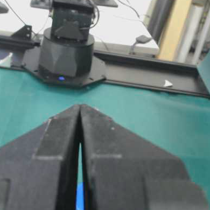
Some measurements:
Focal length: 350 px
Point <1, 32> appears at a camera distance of 39.3 inches.
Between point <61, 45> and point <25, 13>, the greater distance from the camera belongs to point <25, 13>.
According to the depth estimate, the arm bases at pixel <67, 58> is 29.6 inches from the camera.
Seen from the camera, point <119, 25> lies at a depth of 50.2 inches.
